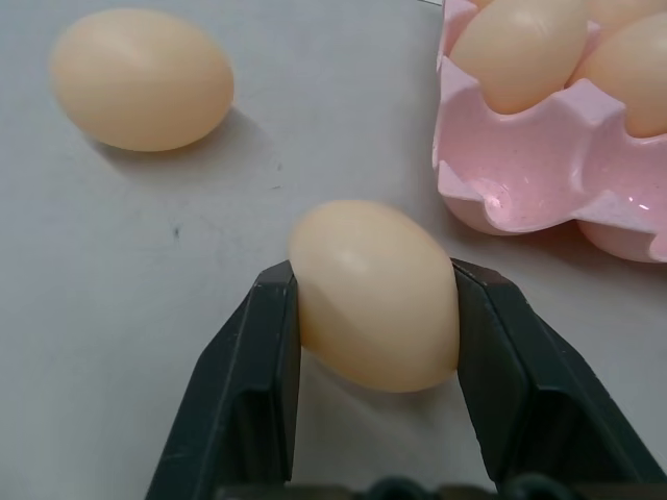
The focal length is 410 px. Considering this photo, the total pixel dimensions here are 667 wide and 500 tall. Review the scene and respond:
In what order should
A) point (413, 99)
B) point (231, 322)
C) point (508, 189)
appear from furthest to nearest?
point (413, 99), point (508, 189), point (231, 322)

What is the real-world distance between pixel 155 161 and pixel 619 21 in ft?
0.558

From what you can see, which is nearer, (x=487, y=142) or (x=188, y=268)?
(x=188, y=268)

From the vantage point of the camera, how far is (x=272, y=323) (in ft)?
0.238

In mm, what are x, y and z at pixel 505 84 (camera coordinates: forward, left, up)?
(129, -55, 54)

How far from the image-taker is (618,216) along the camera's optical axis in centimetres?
10.3

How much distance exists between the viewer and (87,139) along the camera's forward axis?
0.126 m

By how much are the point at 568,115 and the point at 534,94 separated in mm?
13

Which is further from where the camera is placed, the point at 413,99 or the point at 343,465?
the point at 413,99

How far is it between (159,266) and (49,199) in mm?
39

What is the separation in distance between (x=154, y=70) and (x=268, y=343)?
8.1 centimetres

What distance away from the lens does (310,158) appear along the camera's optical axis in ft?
0.450

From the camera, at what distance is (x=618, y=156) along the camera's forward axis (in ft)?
0.430

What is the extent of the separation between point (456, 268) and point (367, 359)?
30 mm

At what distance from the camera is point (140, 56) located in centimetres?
10.3

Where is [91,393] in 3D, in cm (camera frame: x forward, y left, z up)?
(8.9, 5.4, -3.1)

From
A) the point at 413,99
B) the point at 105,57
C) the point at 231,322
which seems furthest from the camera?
the point at 413,99

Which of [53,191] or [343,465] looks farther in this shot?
[53,191]

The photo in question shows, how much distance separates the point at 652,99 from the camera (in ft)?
0.416

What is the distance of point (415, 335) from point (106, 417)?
2.69 inches

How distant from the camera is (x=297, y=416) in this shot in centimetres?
9.3

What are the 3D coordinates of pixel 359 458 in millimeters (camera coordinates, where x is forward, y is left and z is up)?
(89, -6, -46)

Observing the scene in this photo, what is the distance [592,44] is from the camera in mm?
139
